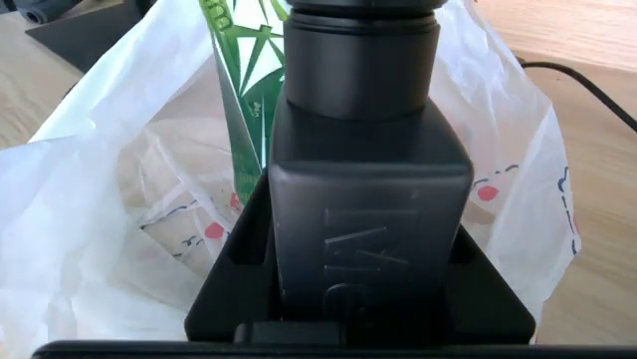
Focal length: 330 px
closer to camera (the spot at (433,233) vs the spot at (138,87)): the spot at (433,233)
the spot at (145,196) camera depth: 20.3 cm
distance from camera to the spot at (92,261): 15.5 cm
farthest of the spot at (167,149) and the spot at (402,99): the spot at (167,149)
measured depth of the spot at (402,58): 6.1 cm
